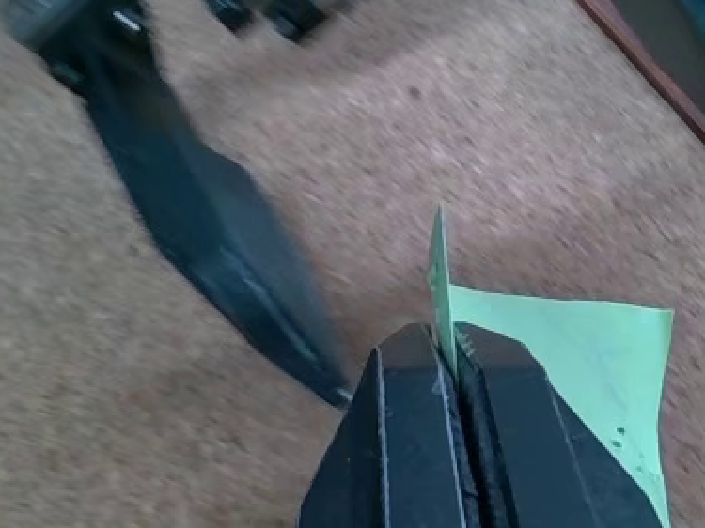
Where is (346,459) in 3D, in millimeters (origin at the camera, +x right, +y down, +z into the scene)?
(-1, 18, 68)

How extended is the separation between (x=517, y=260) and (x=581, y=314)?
1.8 centimetres

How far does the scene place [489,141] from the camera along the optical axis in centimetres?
17.6

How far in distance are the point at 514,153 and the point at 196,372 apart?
8.8cm

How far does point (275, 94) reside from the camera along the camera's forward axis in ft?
0.61

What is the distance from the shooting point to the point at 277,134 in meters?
0.18

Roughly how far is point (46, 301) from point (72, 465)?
37 millimetres

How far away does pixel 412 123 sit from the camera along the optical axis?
18.0cm

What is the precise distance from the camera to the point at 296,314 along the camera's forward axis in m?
0.12

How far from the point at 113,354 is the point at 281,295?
0.04 meters

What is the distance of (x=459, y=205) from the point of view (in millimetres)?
165

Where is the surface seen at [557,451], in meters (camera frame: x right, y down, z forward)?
(0.019, 0.017, 0.066)

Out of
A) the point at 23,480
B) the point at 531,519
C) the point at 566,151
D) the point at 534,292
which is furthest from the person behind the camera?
the point at 566,151

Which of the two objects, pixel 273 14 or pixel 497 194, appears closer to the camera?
pixel 273 14

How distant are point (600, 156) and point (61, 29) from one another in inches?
4.61

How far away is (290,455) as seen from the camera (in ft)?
0.43

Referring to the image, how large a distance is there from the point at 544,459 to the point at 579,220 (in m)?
0.11

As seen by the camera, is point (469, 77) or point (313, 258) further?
point (469, 77)

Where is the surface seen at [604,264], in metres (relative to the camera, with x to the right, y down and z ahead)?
(0.053, 0.000, 0.156)

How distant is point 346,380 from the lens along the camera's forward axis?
127 millimetres

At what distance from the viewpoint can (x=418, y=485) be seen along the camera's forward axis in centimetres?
6.4

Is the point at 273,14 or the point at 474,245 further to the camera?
the point at 474,245

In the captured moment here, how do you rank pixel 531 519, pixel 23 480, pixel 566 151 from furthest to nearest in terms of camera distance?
pixel 566 151 → pixel 23 480 → pixel 531 519
